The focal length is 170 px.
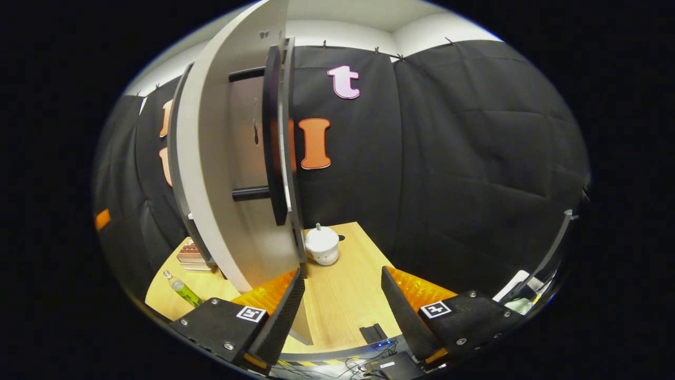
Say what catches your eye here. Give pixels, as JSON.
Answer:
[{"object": "open door", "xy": [221, 174]}, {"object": "small white pot", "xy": [321, 245]}, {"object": "bottle", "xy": [182, 288]}]

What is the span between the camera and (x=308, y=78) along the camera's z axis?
0.513 m
